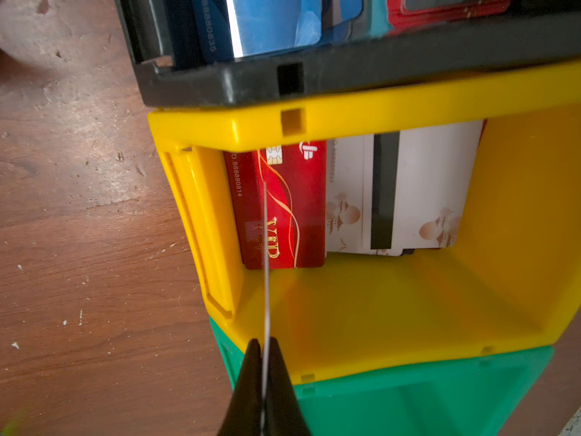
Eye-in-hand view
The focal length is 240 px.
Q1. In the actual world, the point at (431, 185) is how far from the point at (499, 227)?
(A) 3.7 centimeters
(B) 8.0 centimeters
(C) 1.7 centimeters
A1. A

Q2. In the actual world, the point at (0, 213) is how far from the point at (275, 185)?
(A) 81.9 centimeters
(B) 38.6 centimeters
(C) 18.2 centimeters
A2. C

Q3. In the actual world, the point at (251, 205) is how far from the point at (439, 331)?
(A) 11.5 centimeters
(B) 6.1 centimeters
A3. A

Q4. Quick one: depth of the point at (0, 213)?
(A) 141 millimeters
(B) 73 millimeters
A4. A

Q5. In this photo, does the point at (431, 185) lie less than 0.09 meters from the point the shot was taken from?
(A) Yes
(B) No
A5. B

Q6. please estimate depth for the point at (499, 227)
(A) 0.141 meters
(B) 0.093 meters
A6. A

